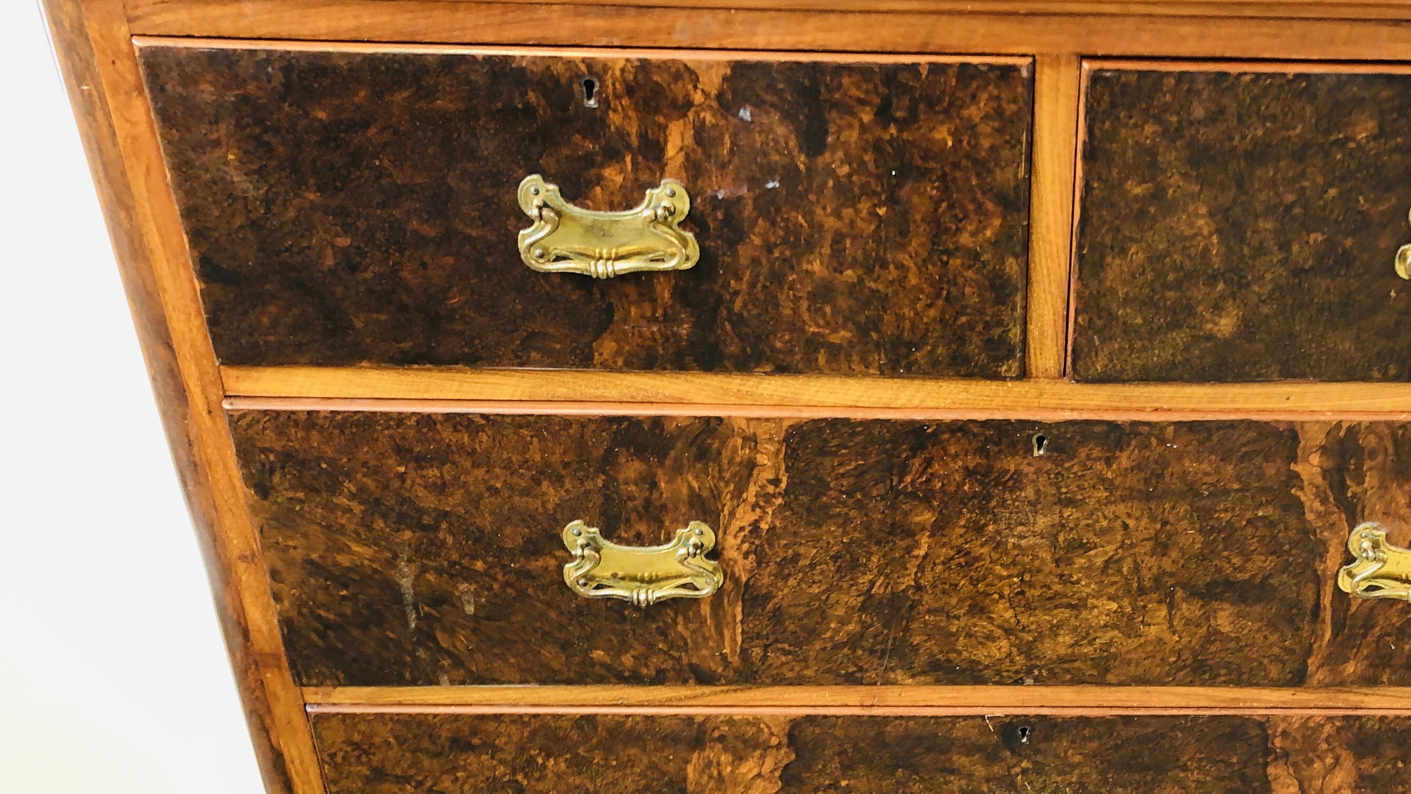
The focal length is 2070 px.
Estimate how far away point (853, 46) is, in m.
1.185
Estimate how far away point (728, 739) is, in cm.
140.8
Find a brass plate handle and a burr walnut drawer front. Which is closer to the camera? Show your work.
Brass plate handle: pixel (605, 232), depth: about 121.9 cm
Burr walnut drawer front: pixel (1017, 549), depth: about 134.3 cm
Compare the depths: 121.9 < 134.3
Answer: brass plate handle
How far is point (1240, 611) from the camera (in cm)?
136.7
